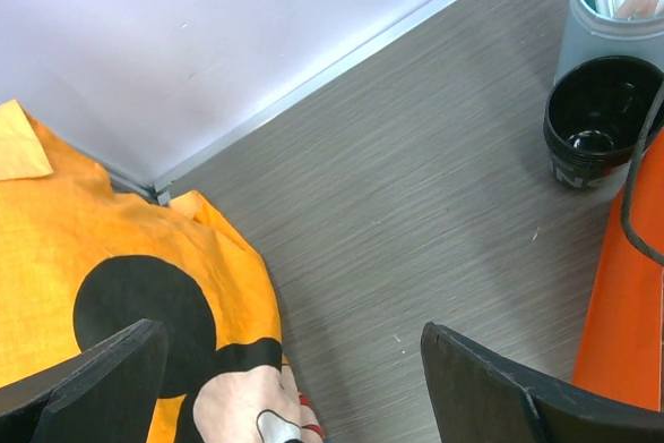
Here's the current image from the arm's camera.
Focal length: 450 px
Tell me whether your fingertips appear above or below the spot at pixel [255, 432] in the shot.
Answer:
above
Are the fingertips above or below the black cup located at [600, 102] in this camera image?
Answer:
below
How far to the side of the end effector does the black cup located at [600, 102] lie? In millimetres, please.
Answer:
right by 285
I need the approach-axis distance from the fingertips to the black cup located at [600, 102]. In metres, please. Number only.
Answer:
0.304
